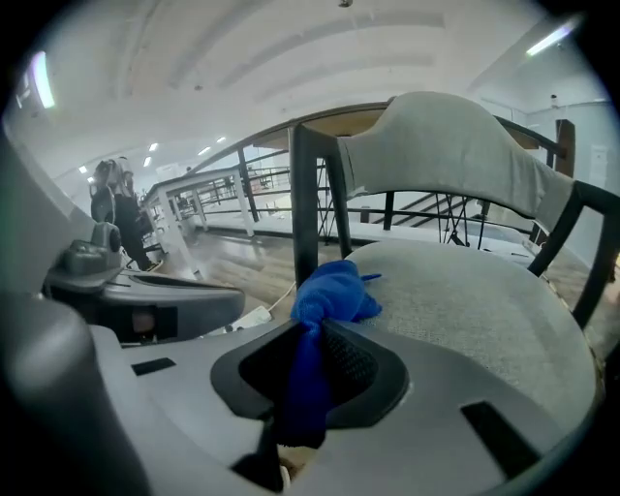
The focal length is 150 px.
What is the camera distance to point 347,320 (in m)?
0.112

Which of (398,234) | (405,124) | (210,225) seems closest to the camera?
(405,124)

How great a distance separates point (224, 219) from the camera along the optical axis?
79.12 inches

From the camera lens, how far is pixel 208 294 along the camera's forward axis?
0.084 meters

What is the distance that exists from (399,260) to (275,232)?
4.391 feet

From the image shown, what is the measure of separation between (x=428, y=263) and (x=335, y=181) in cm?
19.6

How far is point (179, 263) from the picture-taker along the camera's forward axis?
4.027 ft

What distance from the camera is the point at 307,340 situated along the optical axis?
95 millimetres

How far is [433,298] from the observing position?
0.430ft

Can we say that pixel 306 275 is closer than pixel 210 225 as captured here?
Yes

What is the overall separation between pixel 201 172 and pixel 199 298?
1.335 metres

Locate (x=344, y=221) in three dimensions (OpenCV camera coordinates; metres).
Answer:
(0.063, -0.047, 0.268)

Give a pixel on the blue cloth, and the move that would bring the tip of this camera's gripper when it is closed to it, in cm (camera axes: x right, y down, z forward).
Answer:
(327, 290), offset (2.1, -1.8, 0.8)

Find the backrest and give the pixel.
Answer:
[455,145]

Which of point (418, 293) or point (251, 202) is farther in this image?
point (251, 202)

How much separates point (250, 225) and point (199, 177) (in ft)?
2.353

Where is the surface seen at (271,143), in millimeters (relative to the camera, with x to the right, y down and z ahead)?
(-159, -416, 511)

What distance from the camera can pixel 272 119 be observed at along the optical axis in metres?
4.189

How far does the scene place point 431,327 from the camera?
10.3 centimetres
